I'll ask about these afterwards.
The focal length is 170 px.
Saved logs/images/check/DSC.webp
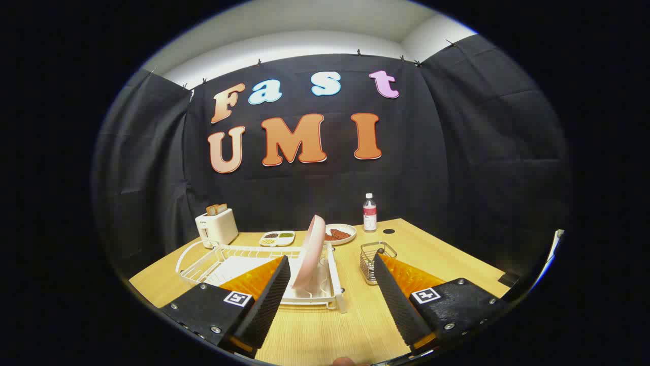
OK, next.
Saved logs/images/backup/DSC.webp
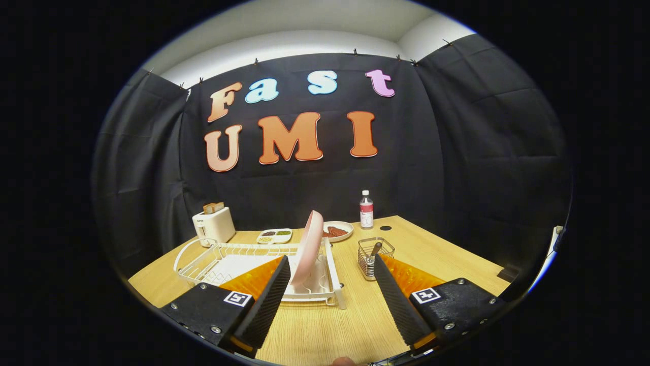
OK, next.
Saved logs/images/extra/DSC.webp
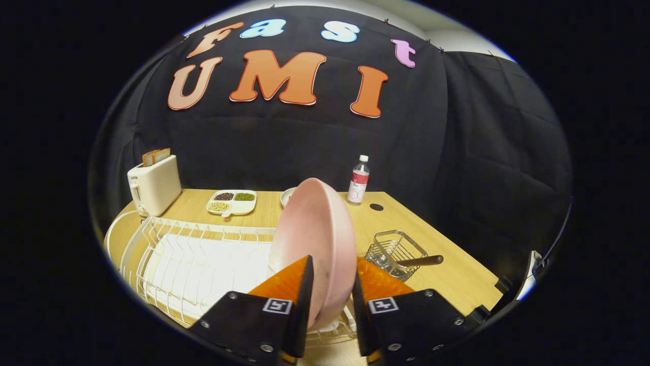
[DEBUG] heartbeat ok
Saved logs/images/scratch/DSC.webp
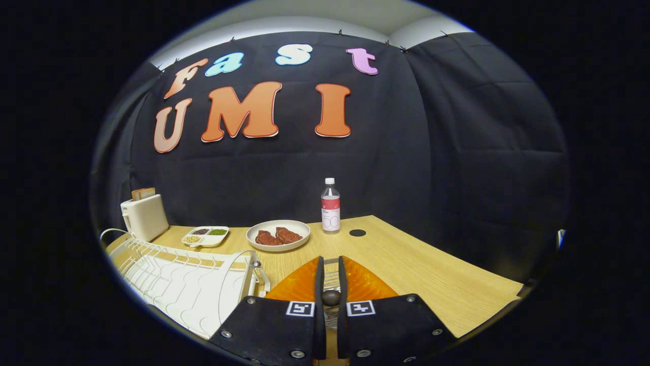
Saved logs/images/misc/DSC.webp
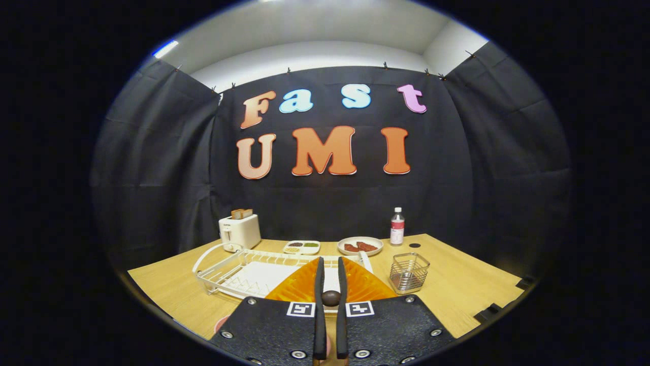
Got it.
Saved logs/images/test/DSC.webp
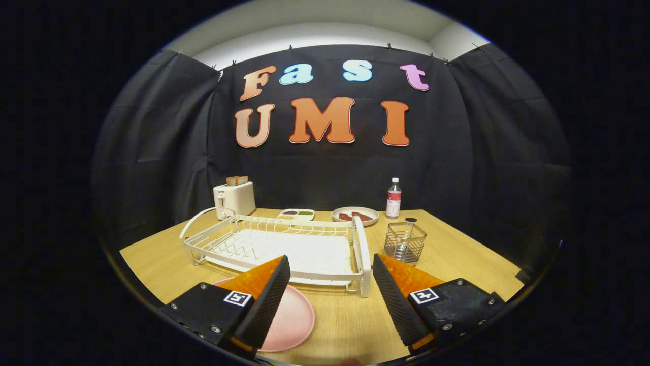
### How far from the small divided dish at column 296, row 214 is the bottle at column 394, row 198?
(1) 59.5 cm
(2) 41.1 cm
2

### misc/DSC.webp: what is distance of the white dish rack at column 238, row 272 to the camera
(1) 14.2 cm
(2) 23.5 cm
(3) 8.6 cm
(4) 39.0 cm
4

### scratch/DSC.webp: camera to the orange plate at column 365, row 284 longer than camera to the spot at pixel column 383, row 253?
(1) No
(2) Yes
1

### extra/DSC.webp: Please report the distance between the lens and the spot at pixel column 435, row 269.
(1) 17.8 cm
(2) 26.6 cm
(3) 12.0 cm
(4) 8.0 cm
2

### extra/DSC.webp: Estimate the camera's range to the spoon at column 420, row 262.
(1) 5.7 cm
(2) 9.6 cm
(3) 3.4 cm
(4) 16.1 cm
4

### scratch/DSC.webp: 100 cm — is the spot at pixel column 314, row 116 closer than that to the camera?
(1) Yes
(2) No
1

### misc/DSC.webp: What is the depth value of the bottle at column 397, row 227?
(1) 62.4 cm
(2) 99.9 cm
1

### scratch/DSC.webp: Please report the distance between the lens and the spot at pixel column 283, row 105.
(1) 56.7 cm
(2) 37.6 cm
1

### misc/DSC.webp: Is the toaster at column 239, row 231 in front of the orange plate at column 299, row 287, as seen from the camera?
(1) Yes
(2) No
2

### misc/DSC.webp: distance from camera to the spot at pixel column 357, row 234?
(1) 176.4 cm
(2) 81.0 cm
2

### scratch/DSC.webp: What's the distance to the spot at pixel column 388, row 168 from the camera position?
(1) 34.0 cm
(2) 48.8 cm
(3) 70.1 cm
3

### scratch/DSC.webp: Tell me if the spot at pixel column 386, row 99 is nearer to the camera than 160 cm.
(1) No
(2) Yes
2

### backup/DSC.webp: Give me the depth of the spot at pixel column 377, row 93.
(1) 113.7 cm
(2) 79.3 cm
2

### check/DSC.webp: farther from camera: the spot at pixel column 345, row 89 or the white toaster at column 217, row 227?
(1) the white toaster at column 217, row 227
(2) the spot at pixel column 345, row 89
2

